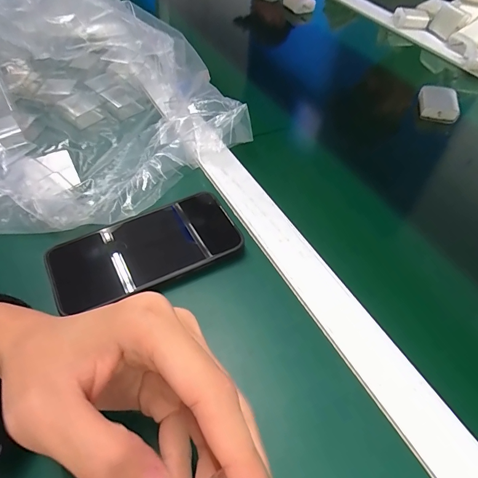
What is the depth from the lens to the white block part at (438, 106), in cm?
47.7
